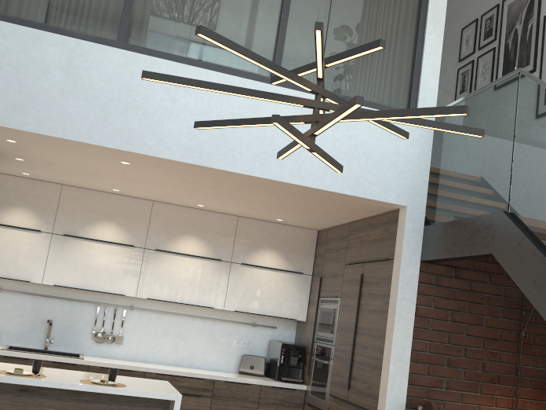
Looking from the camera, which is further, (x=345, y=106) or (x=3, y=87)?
(x=3, y=87)

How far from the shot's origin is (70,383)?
177 inches

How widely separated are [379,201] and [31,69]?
263 centimetres

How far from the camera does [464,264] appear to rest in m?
5.34

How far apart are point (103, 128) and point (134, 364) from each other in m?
2.68

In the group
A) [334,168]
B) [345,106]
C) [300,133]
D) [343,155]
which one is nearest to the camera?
[345,106]

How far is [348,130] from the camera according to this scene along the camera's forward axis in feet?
17.2

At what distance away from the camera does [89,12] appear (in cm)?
487

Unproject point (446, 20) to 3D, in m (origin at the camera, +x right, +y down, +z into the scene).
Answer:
(2.11, -2.24, 8.32)

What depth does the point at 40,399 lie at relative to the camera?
15.3ft

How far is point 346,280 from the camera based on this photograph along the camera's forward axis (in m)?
6.24

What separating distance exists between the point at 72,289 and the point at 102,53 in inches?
113

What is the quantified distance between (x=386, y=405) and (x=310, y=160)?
6.10 ft

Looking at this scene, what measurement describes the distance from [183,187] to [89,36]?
154 centimetres

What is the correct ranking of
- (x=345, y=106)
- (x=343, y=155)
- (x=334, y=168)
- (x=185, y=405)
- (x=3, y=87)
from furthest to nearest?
(x=185, y=405) > (x=343, y=155) > (x=3, y=87) > (x=334, y=168) > (x=345, y=106)

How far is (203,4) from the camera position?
5.10 meters

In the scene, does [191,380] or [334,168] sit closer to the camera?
[334,168]

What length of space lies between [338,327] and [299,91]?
7.35 ft

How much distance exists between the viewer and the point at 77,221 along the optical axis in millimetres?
6645

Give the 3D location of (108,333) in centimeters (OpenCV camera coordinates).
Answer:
(-161, 125, 690)

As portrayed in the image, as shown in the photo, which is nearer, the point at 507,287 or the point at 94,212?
the point at 507,287

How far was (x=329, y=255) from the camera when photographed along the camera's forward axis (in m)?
6.81

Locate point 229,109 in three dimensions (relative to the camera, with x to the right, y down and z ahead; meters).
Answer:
(-0.31, -0.69, 5.00)
